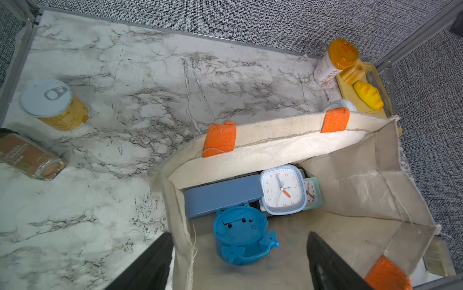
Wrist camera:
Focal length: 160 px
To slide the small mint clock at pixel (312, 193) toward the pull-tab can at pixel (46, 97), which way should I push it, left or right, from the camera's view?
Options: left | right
left

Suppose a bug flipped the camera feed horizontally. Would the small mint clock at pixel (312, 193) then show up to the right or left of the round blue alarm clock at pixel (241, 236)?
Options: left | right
left

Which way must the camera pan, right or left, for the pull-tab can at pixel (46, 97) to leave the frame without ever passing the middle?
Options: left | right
right

